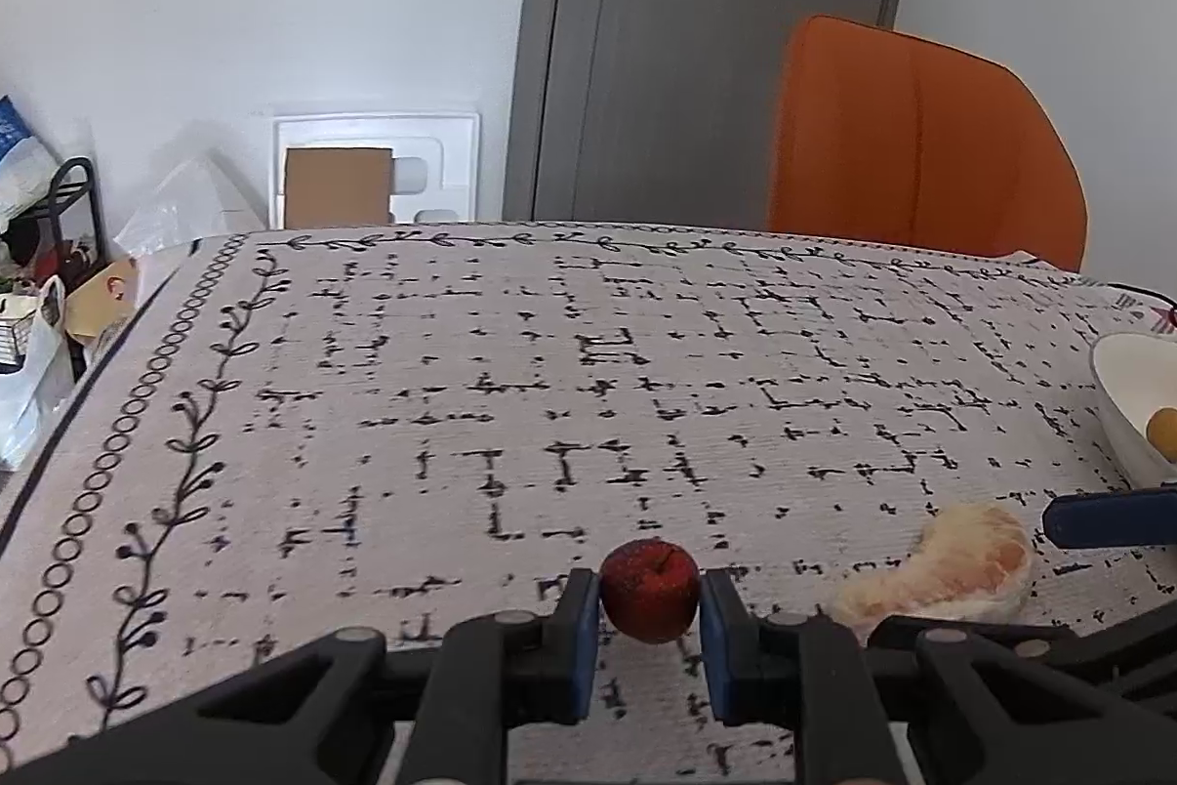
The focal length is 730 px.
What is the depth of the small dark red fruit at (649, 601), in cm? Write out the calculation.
Physical span ~ 2.2 cm
Edge pixels: (649, 538), (649, 644)
Span in pixels = 644 - 538 = 106 px
Distance = focal length * physical span / span in pixels = 730 * 2.2 / 106 = 15.2 cm
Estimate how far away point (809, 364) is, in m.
0.321
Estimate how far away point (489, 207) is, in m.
1.586
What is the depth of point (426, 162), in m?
1.471
